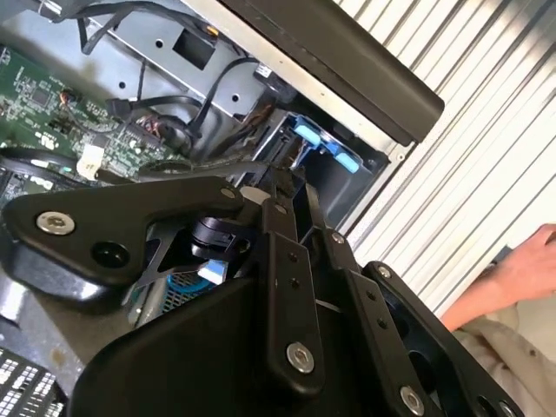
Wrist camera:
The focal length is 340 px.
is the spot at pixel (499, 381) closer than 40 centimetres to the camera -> Nope
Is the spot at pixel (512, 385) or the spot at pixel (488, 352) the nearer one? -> The spot at pixel (512, 385)
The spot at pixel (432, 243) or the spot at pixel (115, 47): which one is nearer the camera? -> The spot at pixel (115, 47)
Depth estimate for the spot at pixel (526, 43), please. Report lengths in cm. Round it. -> Approx. 36 centimetres
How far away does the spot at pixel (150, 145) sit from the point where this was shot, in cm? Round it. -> Approx. 32 centimetres
